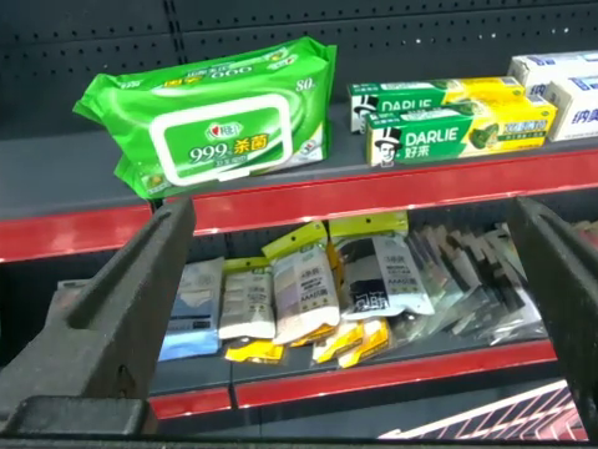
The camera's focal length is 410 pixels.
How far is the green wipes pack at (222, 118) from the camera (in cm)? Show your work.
True span: about 18.8 cm
Opposite edges: (114, 138), (328, 100)
Span in pixels = sqrt((328 - 114)^2 + (138 - 100)^2) = 217 px
Distance = focal length * true span / span in pixels = 410 * 18.8 / 217 = 35.5 cm
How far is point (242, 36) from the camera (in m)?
0.600
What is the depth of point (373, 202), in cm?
43.6
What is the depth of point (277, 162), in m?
0.399
